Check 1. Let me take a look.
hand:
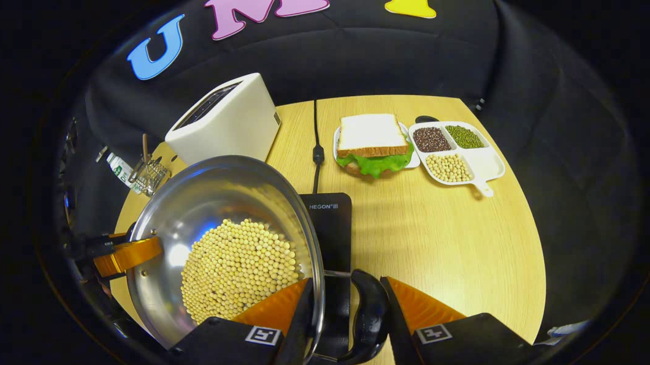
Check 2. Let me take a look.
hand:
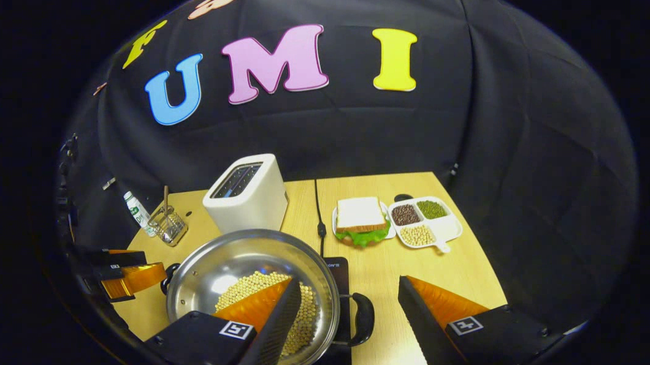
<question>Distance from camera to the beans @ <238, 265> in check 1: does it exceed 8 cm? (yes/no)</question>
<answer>yes</answer>
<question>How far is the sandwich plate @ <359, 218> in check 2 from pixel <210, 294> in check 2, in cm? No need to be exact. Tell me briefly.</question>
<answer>About 35 cm.</answer>
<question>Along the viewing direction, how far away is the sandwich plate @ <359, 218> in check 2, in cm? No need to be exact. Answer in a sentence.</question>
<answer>I'd estimate 41 cm.</answer>
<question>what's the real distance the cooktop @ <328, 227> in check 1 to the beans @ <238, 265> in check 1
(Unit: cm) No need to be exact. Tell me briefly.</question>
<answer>Around 12 cm, point to point.</answer>
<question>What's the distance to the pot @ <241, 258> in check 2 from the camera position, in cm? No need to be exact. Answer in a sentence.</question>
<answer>I'd estimate 31 cm.</answer>
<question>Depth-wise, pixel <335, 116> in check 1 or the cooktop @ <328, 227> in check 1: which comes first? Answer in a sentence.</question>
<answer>Pretty sure it's the cooktop @ <328, 227> in check 1.</answer>
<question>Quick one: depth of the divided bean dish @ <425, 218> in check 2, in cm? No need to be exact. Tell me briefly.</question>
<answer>About 40 cm.</answer>
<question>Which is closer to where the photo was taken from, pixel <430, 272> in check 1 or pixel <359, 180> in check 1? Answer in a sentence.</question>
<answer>Pretty sure it's pixel <430, 272> in check 1.</answer>
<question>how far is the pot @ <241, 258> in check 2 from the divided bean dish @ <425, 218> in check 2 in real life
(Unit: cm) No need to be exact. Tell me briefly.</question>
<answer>Roughly 40 cm in a straight line.</answer>
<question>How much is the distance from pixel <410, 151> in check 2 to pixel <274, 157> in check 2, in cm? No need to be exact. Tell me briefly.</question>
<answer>Just about 54 cm.</answer>
